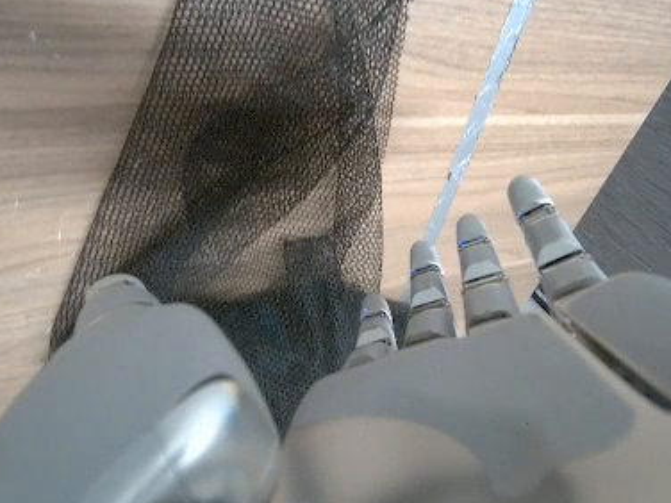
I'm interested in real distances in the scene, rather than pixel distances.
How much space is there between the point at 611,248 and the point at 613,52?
155.6cm

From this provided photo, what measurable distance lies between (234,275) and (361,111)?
0.479 ft

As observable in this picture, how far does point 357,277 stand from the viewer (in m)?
0.347

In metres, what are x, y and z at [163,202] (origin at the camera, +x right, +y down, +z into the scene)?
(-0.109, -0.029, 0.250)

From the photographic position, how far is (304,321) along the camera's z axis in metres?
0.344

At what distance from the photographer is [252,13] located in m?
0.204

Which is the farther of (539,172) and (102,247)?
(539,172)

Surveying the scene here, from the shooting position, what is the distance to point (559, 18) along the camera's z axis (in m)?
0.284

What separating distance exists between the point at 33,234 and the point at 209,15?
0.523ft

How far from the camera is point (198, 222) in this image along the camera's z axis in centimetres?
26.7

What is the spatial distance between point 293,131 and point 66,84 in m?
0.122

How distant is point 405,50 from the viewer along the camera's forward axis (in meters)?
0.252

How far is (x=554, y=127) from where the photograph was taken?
1.165 feet

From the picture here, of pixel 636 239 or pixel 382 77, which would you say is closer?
pixel 382 77

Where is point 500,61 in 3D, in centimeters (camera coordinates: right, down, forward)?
(12.0, -12.8, 28.8)

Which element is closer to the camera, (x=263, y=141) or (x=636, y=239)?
(x=263, y=141)

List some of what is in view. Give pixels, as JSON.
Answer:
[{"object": "mesh", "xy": [263, 177]}]

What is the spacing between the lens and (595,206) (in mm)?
1642
